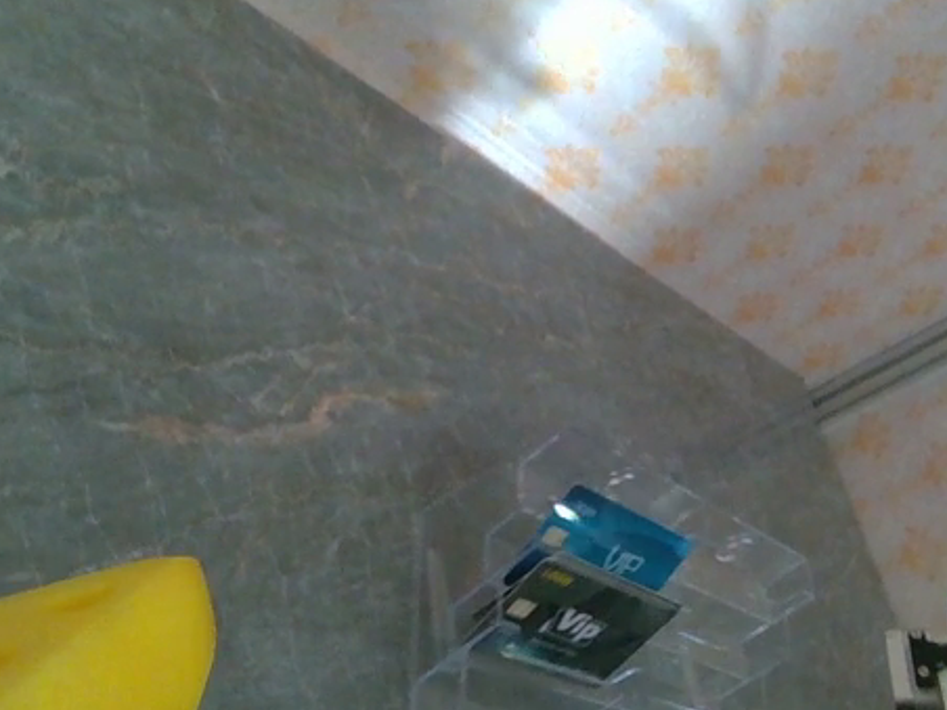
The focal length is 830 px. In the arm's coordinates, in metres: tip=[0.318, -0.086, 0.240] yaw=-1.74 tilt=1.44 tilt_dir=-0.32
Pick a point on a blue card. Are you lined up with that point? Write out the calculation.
Blue card: at (589, 524)
Going straight down, the gripper lands: below the picture
Gap right in the picture: about 0.162 m
Gap up in the picture: about 0.167 m
Picture right, in the arm's axes = (cos(yaw), sin(yaw)) = (cos(-1.74), sin(-1.74)) = (-0.168, -0.986)
Picture up, in the arm's axes = (-sin(yaw), cos(yaw)) = (0.986, -0.168)
Move = gap right * picture right + gap up * picture up = 0.162 * (-0.168, -0.986) + 0.167 * (0.986, -0.168) = (0.137, -0.188) m
New position = tip + move = (0.318, -0.086) + (0.137, -0.188) = (0.455, -0.274) m
Length of the move = sqrt(0.137^2 + (-0.188)^2) = 0.233 m
Lined up (within 0.02 m)? 0.233 >= 0.02, so no
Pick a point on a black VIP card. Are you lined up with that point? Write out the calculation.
Black VIP card: at (575, 618)
Going straight down, the gripper lands: below the picture
Gap right in the picture: about 0.184 m
Gap up in the picture: about 0.143 m
Picture right, in the arm's axes = (cos(yaw), sin(yaw)) = (cos(-1.74), sin(-1.74)) = (-0.168, -0.986)
Picture up, in the arm's axes = (-sin(yaw), cos(yaw)) = (0.986, -0.168)
Move = gap right * picture right + gap up * picture up = 0.184 * (-0.168, -0.986) + 0.143 * (0.986, -0.168) = (0.110, -0.205) m
New position = tip + move = (0.318, -0.086) + (0.110, -0.205) = (0.428, -0.291) m
Length of the move = sqrt(0.110^2 + (-0.205)^2) = 0.233 m
Lined up (within 0.02 m)? 0.233 >= 0.02, so no
